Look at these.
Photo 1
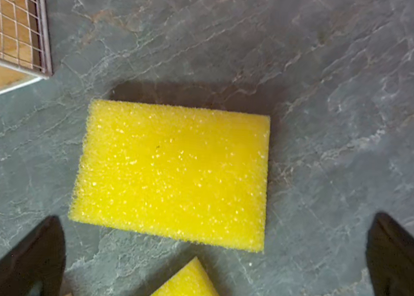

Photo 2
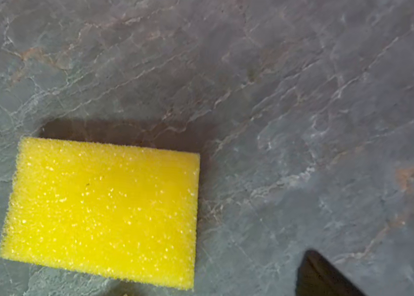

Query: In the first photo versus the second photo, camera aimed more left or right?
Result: left
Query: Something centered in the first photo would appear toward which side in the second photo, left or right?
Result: left
